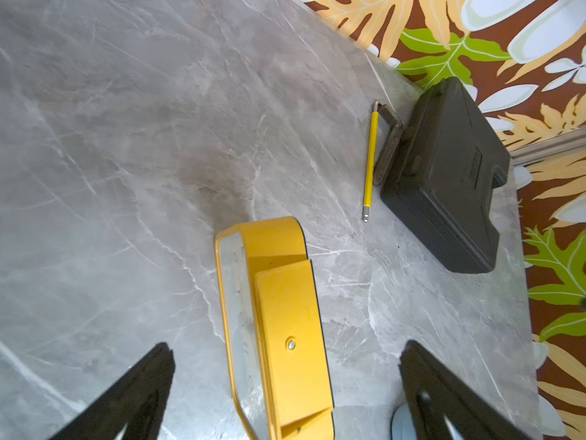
What is the distance between the camera and the yellow-handled driver at (370, 160)?
0.350 m, roughly.
Which would the camera see as farther away: pixel (41, 384) or the black case at (441, 179)?
That would be the black case at (441, 179).
how far past pixel (0, 121) is pixel (525, 343), depth-wise
Pixel (525, 343) sits 0.338 m further back.
I'd like the distance from the camera to pixel (22, 63).
It's about 0.179 m away.
How far does pixel (221, 325) lie from the point of view of this shot?
Around 0.224 m.
Can you tell how far pixel (72, 289) is from the camera?
0.176 m.
In the actual world, the black case at (441, 179) is how far from the yellow-handled driver at (370, 160)?
They're about 0.092 m apart.
Could you work out the distance between pixel (41, 384) and pixel (72, 289)?
Straight line: 0.058 m.
